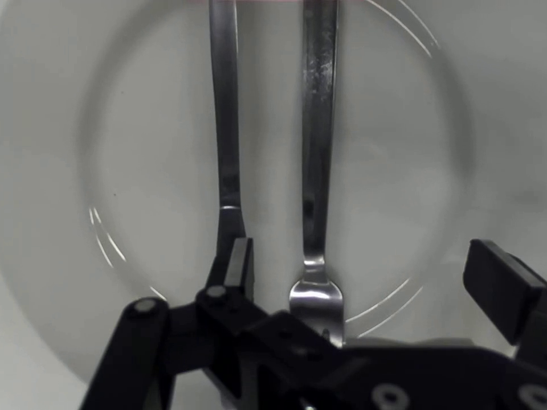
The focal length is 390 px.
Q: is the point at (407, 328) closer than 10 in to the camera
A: yes
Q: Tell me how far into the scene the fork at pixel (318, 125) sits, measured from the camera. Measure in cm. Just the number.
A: 16.9
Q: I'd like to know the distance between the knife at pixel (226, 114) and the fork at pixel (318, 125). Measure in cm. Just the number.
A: 4.1
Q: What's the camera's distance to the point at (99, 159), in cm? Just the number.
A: 18.8
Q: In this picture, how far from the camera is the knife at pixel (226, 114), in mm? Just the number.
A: 172
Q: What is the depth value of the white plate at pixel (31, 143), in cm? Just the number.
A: 18.0
